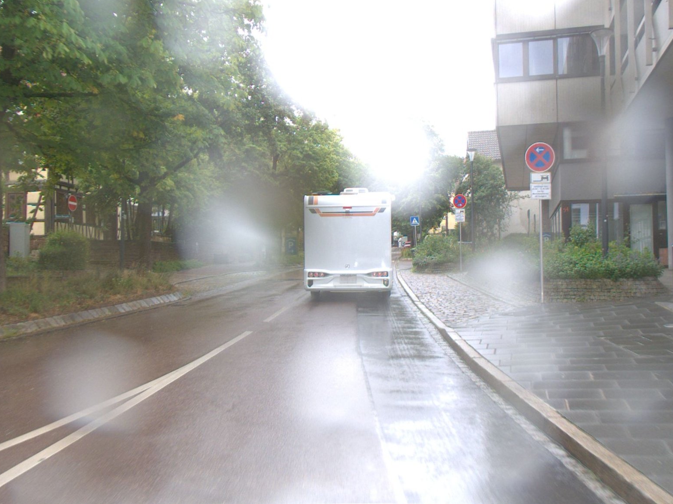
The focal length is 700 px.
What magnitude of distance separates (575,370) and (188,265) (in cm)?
3176

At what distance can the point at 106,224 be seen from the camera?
39.0m

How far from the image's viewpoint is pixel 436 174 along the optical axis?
58.0 m

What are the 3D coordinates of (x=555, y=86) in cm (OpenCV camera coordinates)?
(889, -642, 2832)

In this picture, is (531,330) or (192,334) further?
(192,334)

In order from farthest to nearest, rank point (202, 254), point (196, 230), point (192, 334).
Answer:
1. point (196, 230)
2. point (202, 254)
3. point (192, 334)

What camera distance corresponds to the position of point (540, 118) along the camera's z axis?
28483mm

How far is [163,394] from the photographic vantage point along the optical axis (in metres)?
6.91

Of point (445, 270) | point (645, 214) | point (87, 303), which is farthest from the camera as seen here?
point (445, 270)

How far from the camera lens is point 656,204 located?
27300 mm

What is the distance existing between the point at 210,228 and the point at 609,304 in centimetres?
3838

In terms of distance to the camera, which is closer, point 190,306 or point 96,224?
point 190,306

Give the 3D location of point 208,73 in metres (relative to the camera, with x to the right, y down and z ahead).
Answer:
(-2.62, -3.48, 14.29)

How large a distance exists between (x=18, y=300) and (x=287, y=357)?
22.5 ft

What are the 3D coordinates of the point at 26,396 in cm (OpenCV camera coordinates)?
(-302, 134, 687)

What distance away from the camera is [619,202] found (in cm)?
2769

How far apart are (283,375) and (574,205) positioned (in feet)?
75.1

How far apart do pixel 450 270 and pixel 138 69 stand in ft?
66.4

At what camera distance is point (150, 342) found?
10.5m

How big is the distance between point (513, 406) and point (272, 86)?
738 inches

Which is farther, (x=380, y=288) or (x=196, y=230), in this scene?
(x=196, y=230)

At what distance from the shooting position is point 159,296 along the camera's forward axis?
57.9ft

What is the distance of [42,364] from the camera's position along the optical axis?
874 centimetres
